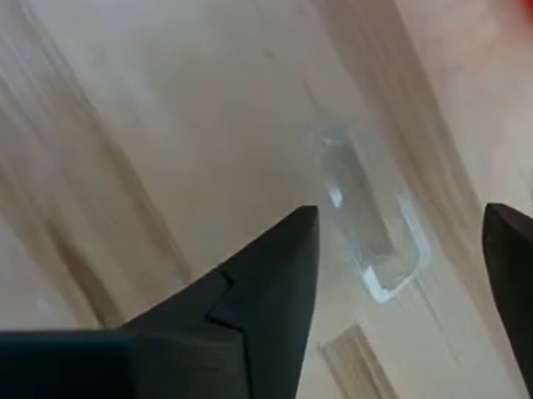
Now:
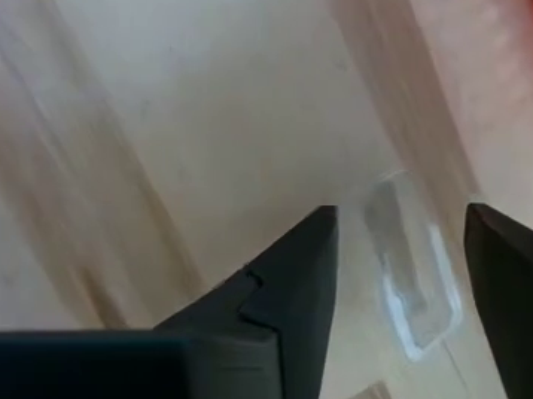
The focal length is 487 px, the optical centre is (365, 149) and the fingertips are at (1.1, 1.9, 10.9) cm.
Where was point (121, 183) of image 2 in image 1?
[80, 135]
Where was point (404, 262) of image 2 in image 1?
[368, 209]
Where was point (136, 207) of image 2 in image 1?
[97, 160]
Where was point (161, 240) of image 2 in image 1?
[124, 190]
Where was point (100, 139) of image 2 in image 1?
[57, 93]
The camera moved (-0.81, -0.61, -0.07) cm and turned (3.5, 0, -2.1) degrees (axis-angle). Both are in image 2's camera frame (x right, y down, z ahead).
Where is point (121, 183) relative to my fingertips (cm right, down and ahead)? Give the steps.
Match in image 1: (80, 135)
Lens distortion: small
Corrected for the turn = (80, 135) rotated by (-3.5, 0, 2.1) degrees = (80, 154)
Disparity in x = 80 - 121 = -41 px
Pixels from centre = 80 - 365 = -285 px
Depth = (focal length * move right - pixels from centre * move ahead) / disparity = (487 * (-0.81) - (-285) * (-0.07)) / (-41) = (-394.47 - 19.95) / (-41) = -414.42 / (-41) = 10.1 cm
Right of the camera = (x - centre x) * depth / focal length = (121 - 365) * 10.1 / 487 = -5.1 cm
Down from the camera = (y - centre y) * depth / focal length = (183 - 149) * 10.1 / 487 = 0.7 cm
From the fingertips = (right, down, depth) - fingertips = (-5.1, 0.7, 10.1) - (1.1, 1.9, 10.9) = (-6.2, -1.2, -0.8) cm
Between the fingers? no
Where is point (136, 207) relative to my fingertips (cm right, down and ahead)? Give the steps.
Match in image 1: (97, 160)
Lens distortion: small
Corrected for the turn = (97, 160) rotated by (-3.5, 0, 2.1) degrees = (96, 180)
Disparity in x = 96 - 136 = -40 px
Pixels from centre = 96 - 365 = -269 px
Depth = (focal length * move right - pixels from centre * move ahead) / disparity = (487 * (-0.81) - (-269) * (-0.07)) / (-40) = (-394.47 - 18.83) / (-40) = -413.3 / (-40) = 10.3 cm
Right of the camera = (x - centre x) * depth / focal length = (136 - 365) * 10.3 / 487 = -4.8 cm
Down from the camera = (y - centre y) * depth / focal length = (207 - 149) * 10.3 / 487 = 1.2 cm
From the fingertips = (right, down, depth) - fingertips = (-4.8, 1.2, 10.3) - (1.1, 1.9, 10.9) = (-5.9, -0.7, -0.6) cm
Between the fingers? no
